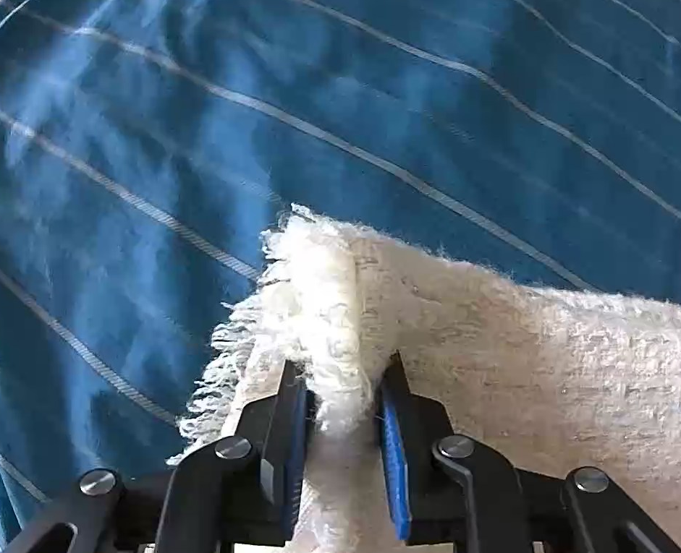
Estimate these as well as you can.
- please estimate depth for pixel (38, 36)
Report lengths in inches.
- 7.5 inches
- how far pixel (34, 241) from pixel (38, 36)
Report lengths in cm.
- 13.3 centimeters
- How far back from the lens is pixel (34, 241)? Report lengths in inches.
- 6.8 inches
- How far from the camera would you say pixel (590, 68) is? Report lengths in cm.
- 19.1 centimeters
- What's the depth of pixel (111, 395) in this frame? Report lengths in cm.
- 16.3 centimeters
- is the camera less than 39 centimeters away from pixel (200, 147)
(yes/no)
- yes
